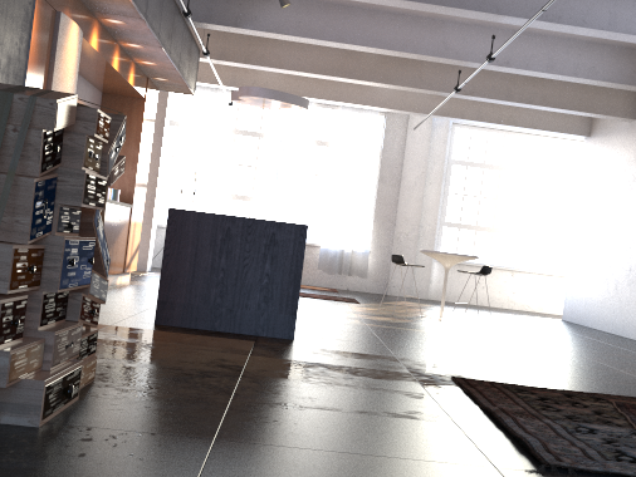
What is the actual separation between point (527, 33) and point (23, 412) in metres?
11.6

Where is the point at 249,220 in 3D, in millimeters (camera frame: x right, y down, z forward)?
(-557, -149, 9287)

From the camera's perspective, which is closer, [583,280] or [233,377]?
[233,377]

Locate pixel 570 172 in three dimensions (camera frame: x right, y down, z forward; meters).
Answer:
(5.38, -1.42, 23.43)

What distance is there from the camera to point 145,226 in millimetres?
20131

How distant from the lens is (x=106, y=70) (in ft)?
41.4

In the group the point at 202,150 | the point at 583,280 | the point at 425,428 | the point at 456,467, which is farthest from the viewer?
the point at 202,150

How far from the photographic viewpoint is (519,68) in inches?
575

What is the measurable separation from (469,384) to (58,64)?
452 centimetres

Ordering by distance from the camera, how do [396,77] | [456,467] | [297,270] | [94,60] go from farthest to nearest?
[396,77], [94,60], [297,270], [456,467]

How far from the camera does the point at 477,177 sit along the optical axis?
23396 millimetres

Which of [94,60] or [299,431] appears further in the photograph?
[94,60]

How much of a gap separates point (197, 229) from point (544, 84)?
972cm

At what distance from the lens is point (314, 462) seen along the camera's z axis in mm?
4060

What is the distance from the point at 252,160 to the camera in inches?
910

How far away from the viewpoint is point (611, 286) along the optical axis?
1776 centimetres

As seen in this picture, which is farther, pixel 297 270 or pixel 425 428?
pixel 297 270

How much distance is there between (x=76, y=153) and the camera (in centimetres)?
470

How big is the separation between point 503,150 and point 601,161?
4.19 m

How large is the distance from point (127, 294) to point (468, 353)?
456cm

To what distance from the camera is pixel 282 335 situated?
30.5 ft

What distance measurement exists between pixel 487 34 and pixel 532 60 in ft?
2.28

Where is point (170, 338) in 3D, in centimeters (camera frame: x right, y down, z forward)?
(-106, 73, 821)
